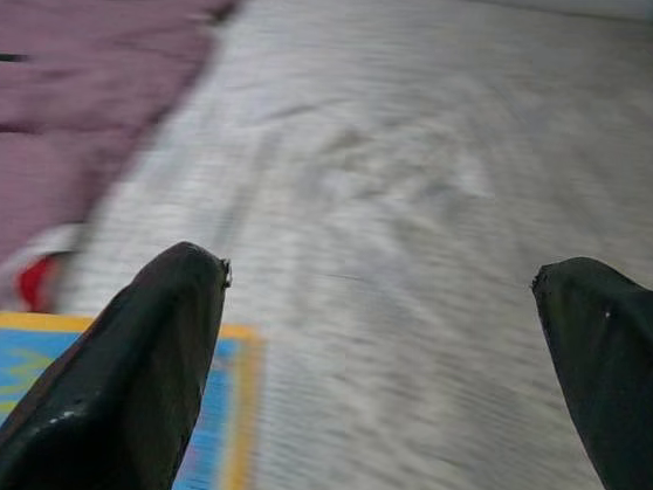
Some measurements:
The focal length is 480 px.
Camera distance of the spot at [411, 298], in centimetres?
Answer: 38.8
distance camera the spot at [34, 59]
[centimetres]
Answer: 61.0
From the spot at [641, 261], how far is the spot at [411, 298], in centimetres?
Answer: 25.6
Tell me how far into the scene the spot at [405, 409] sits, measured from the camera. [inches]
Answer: 12.2
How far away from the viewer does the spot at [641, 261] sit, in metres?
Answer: 0.461
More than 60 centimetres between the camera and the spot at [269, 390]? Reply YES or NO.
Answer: NO.
